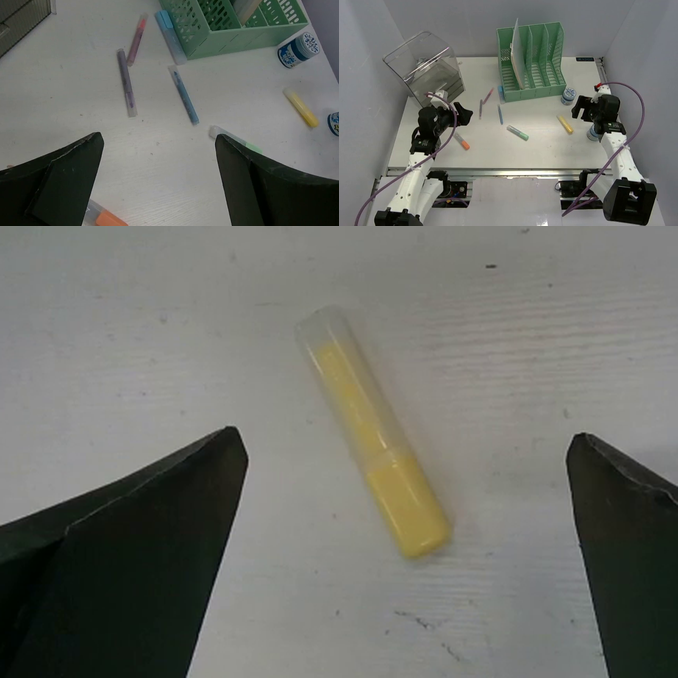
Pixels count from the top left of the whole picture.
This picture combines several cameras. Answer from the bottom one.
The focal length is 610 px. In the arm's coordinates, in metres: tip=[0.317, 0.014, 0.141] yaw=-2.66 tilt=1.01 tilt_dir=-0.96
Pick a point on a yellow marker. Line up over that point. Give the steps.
Yellow marker: at (371, 454)
Where the gripper would land: (471, 449)
Gap right in the image ≈ -0.041 m
Gap up in the image ≈ -0.003 m
Image right, in the arm's axes = (cos(yaw), sin(yaw)) = (cos(-2.66), sin(-2.66)) = (-0.886, -0.463)
Image up, in the arm's axes = (-sin(yaw), cos(yaw)) = (0.463, -0.886)
Move = gap right * image right + gap up * image up = -0.041 * (-0.886, -0.463) + (-0.003) * (0.463, -0.886) = (0.035, 0.022) m
New position = tip + move = (0.317, 0.014) + (0.035, 0.022) = (0.352, 0.036) m
Length of the move = sqrt(0.035^2 + 0.022^2) = 0.041 m
Lined up to begin with (within 0.02 m)? 0.041 >= 0.02, so no
